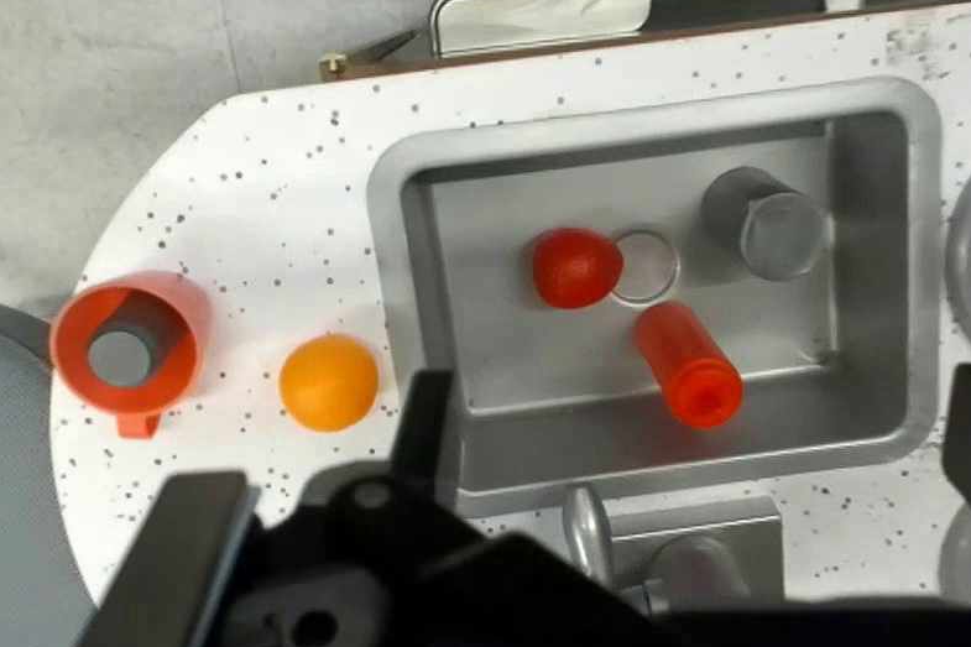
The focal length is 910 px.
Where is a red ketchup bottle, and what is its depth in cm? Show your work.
Location: (677, 348)
Edge pixels: (657, 383), (719, 346)
Size in pixels = √((719 - 657)² + (383 - 346)²) = 72 px
True size ≈ 3.1 cm
Distance from the camera = focal length × true size / size in pixels = 910 × 3.1 / 72 = 39.2 cm
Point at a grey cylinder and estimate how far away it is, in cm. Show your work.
Location: (776, 230)
Edge pixels: (738, 254), (792, 190)
Size in pixels = √((792 - 738)² + (254 - 190)²) = 84 px
True size ≈ 3.7 cm
Distance from the camera = focal length × true size / size in pixels = 910 × 3.7 / 84 = 40.1 cm
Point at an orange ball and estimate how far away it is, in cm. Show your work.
Location: (330, 384)
Edge pixels: (284, 406), (375, 361)
Size in pixels = √((375 - 284)² + (406 - 361)²) = 102 px
True size ≈ 4.2 cm
Distance from the camera = focal length × true size / size in pixels = 910 × 4.2 / 102 = 37.5 cm
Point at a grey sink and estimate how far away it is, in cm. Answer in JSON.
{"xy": [918, 271], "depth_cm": 39.9}
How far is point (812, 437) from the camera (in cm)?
43.3
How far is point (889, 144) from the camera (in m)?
0.397
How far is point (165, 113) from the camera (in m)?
0.922
